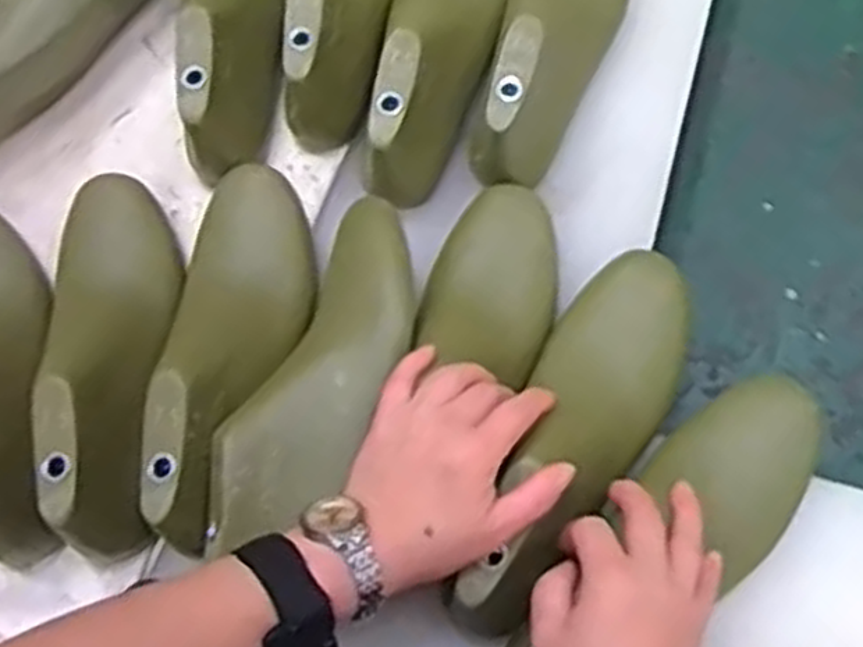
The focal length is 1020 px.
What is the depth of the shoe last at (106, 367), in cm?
62.2
